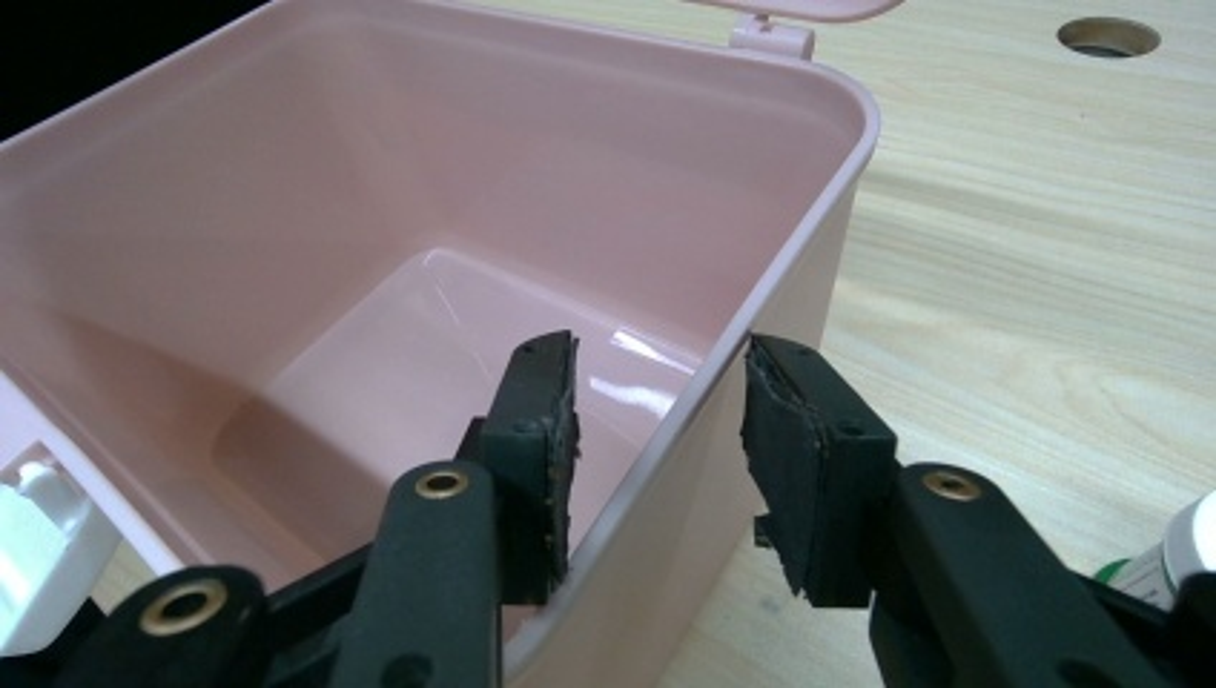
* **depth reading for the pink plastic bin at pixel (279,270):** 10.2in.
